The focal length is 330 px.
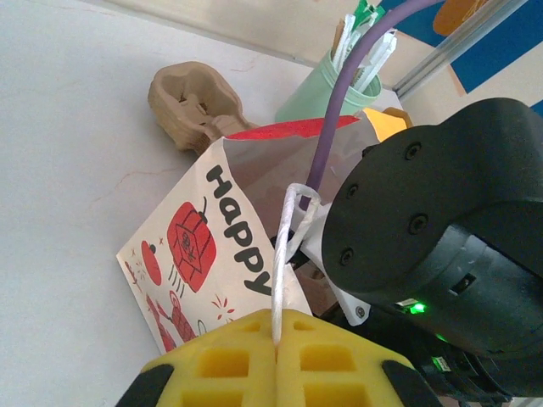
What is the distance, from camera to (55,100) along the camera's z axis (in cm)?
40.7

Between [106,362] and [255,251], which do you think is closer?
[255,251]

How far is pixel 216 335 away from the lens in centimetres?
7.6

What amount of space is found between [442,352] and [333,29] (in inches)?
28.36

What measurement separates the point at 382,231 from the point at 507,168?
0.036 m

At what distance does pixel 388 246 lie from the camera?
3.70 inches

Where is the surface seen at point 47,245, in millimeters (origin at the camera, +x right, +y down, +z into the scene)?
(-229, 43, 337)

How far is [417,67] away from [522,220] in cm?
95.9

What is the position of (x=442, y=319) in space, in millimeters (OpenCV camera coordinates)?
(47, 32, 92)

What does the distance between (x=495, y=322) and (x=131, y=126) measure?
1.491 ft

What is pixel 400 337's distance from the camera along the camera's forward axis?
0.162 m

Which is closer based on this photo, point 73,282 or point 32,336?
point 32,336

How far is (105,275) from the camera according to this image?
352mm

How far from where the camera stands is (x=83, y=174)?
386 millimetres

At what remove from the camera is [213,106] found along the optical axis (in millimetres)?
467

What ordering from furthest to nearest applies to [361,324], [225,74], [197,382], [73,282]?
[225,74] → [73,282] → [361,324] → [197,382]

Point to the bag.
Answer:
[204, 254]

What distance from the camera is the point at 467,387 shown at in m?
0.141
